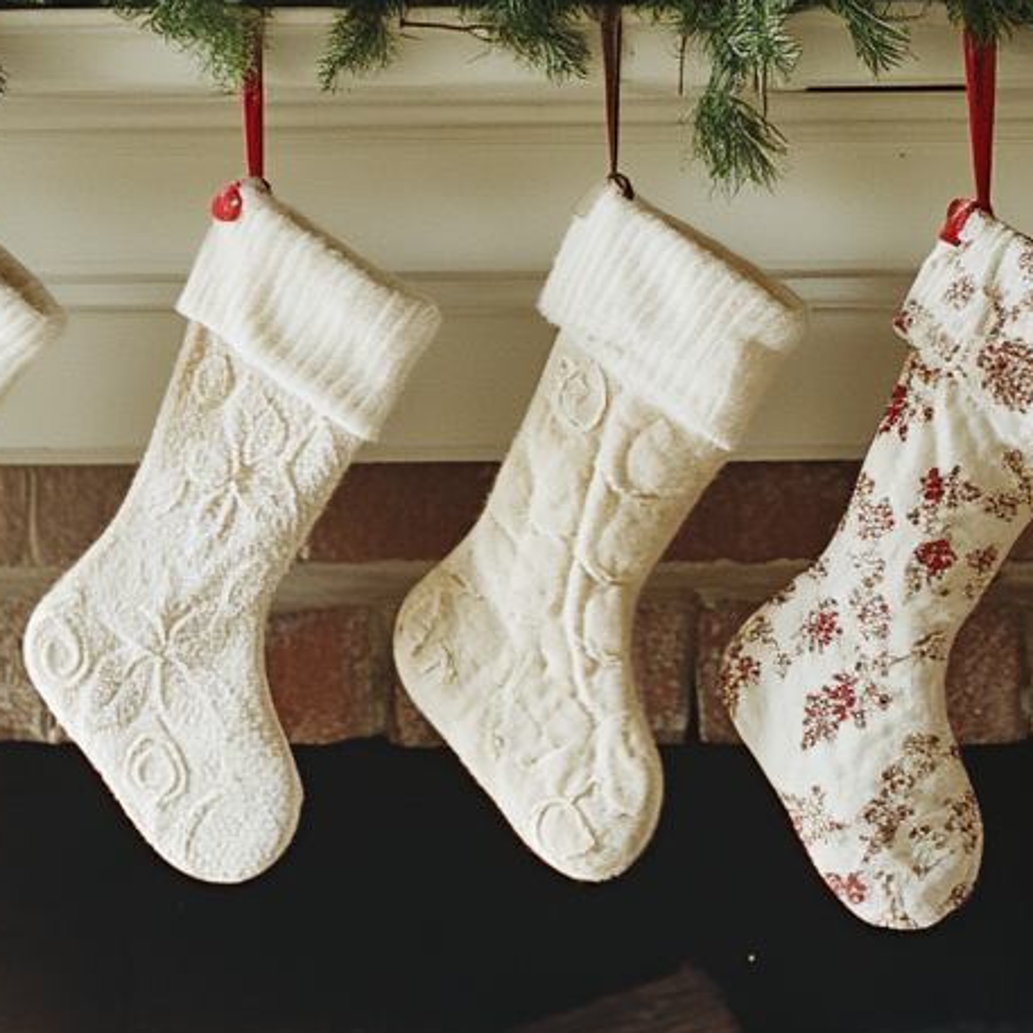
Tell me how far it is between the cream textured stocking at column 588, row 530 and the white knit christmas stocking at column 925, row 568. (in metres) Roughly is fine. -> About 0.2 m, straight-line.
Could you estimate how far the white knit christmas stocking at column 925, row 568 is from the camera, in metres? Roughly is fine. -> I'd estimate 1.7 m.
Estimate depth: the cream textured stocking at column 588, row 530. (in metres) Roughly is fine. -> The cream textured stocking at column 588, row 530 sits about 1.8 m away.
